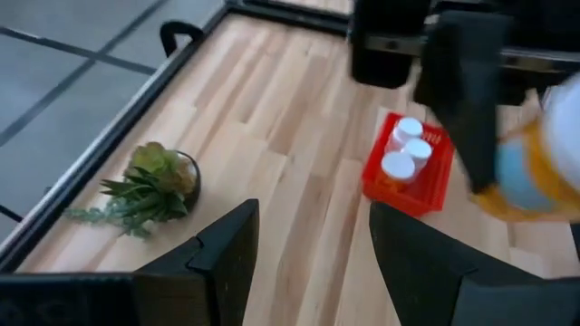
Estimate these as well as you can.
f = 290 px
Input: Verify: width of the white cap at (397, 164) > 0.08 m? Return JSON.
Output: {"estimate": false}
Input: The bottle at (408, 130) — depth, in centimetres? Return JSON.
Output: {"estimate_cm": 44.2}
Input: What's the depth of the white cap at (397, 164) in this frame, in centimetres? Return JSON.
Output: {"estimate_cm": 41.0}
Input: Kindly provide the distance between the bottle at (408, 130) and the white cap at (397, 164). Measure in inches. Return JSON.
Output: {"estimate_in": 2.6}
